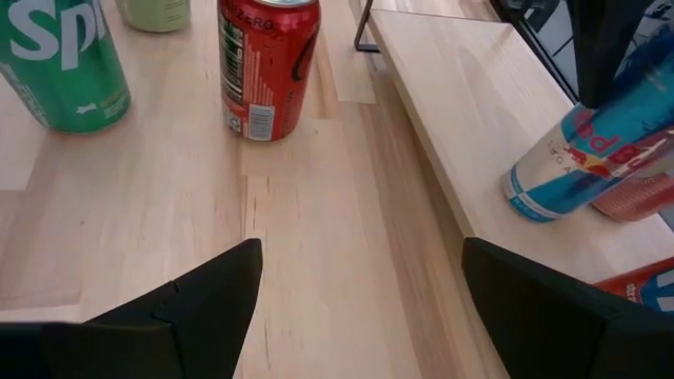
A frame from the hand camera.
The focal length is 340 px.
In the actual world, the spot at (25, 225) is how far from the spot at (90, 48) in inches? Reply in plain English.
Close to 4.6 inches.
When you look at this photo, can you tell me which of the two, the spot at (572, 136) or the spot at (325, 30), is positioned farther away from the camera that took it? Reply in plain English.
The spot at (325, 30) is more distant.
what is distance between the spot at (84, 84) and the spot at (311, 271)
Report lengths in inches. Reply in plain English.
I'd say 7.6 inches.
